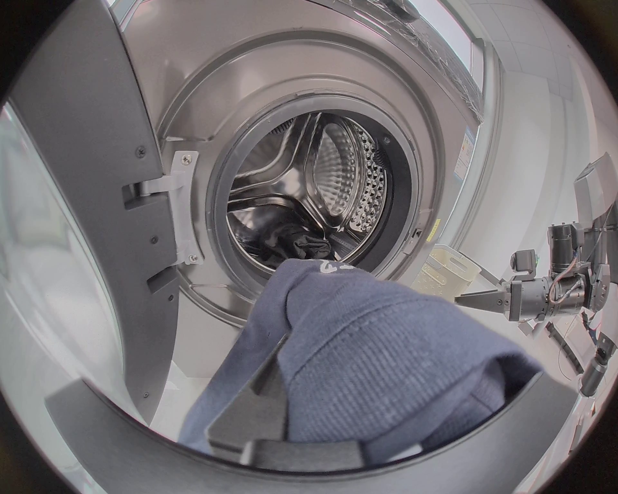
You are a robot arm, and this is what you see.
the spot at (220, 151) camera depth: 13.4 centimetres.
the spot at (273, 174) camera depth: 41.5 centimetres.
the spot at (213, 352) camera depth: 27.7 centimetres.
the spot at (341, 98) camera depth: 13.6 centimetres.
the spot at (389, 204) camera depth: 30.1 centimetres.
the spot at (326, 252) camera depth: 36.4 centimetres.
